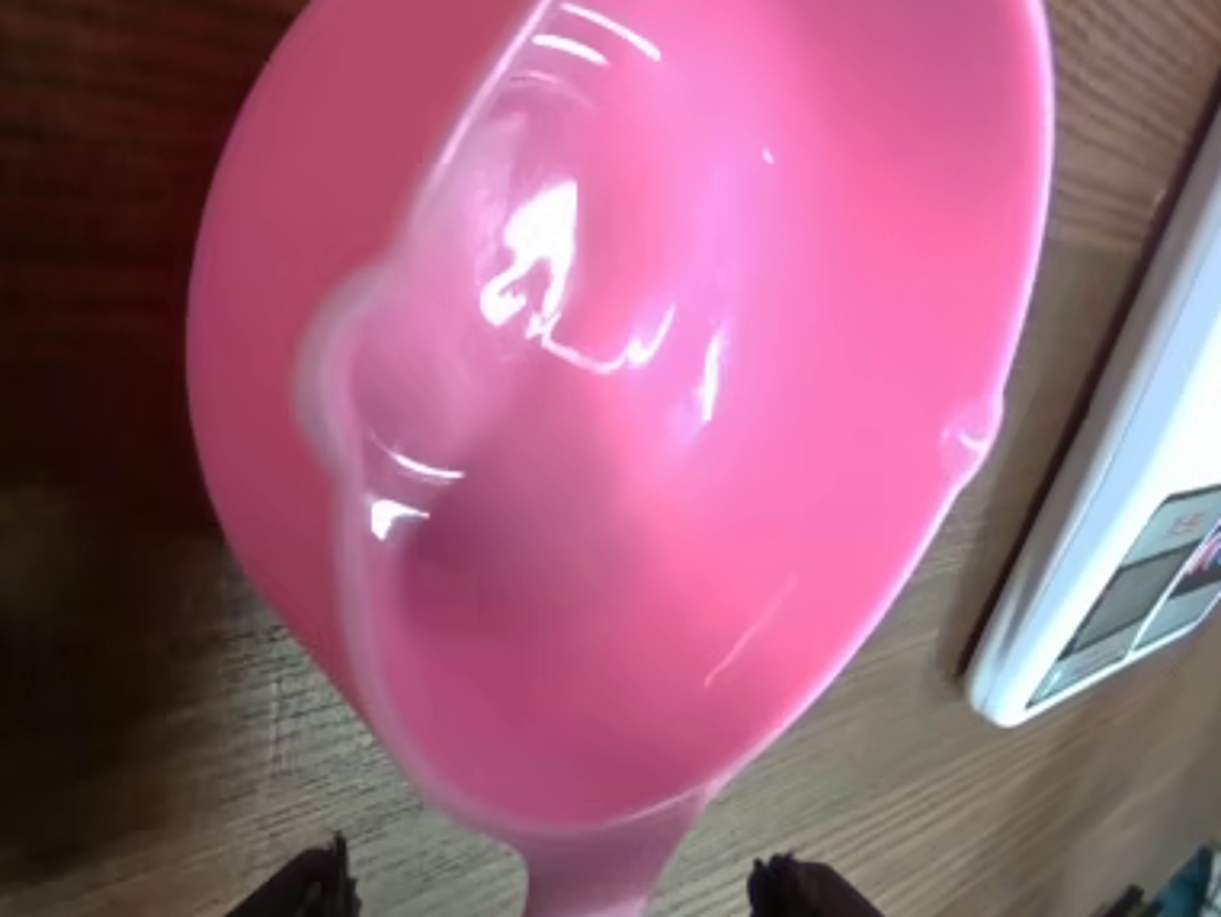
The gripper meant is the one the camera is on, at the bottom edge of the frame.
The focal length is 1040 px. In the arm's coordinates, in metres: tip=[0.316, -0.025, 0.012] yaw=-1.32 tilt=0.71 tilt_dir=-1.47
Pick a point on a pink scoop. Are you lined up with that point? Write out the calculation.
Pink scoop: pixel (629, 200)
Where the gripper would land if lowered straight down: (567, 906)
Error right in the image: about 0.026 m
Error up in the image: about 0.055 m
Image right, in the arm's axes = (cos(yaw), sin(yaw)) = (cos(-1.32), sin(-1.32)) = (0.248, -0.969)
Image up, in the arm's axes = (-sin(yaw), cos(yaw)) = (0.969, 0.248)
Move = error right * image right + error up * image up = 0.026 * (0.248, -0.969) + 0.055 * (0.969, 0.248) = (0.060, -0.012) m
Goal = tip + move = (0.316, -0.025) + (0.060, -0.012) = (0.376, -0.037) m
Distance to move = sqrt(0.060^2 + (-0.012)^2) = 0.061 m
Lined up (within 0.02 m)? 0.061 >= 0.02, so no
